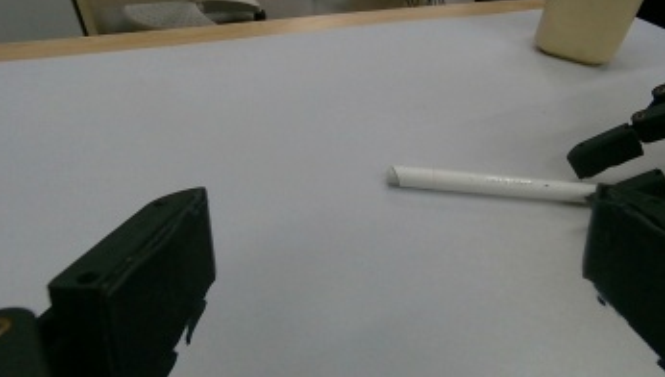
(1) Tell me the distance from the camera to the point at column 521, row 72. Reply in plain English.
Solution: From the viewpoint of this photo, the point at column 521, row 72 is 40 centimeters away.
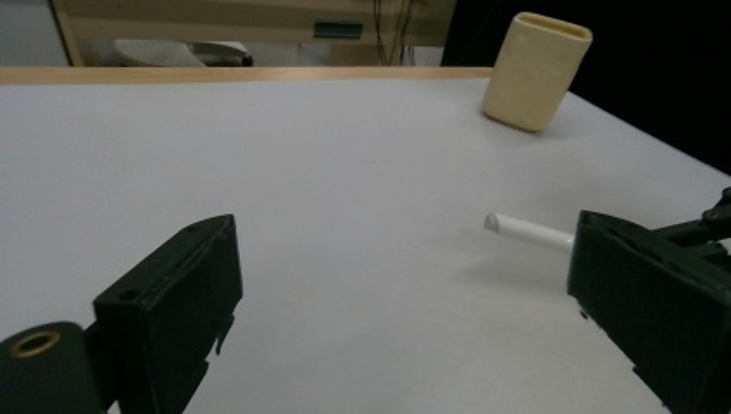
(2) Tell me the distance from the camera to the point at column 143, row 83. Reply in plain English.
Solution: From the viewpoint of this photo, the point at column 143, row 83 is 38 centimeters away.
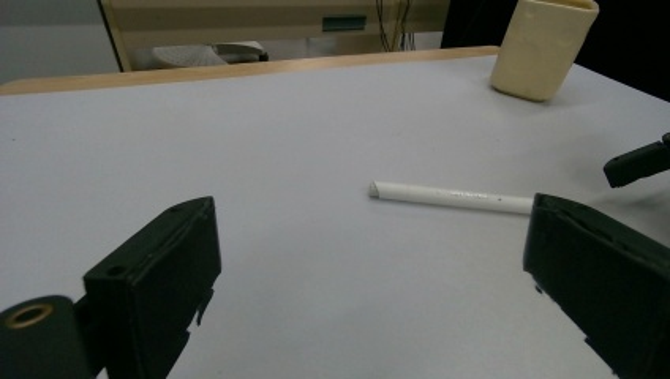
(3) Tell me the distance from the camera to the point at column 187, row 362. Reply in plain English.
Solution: From the viewpoint of this photo, the point at column 187, row 362 is 16 centimeters away.
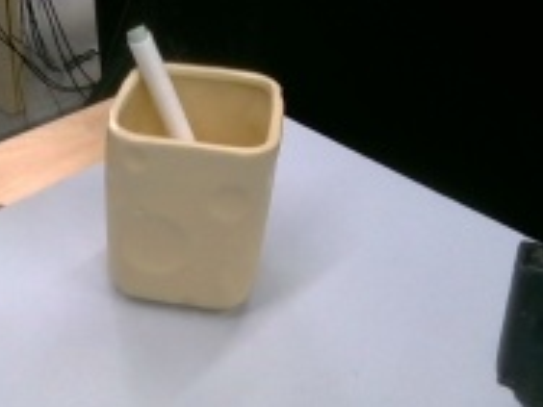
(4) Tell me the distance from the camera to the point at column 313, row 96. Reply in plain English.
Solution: From the viewpoint of this photo, the point at column 313, row 96 is 136 centimeters away.
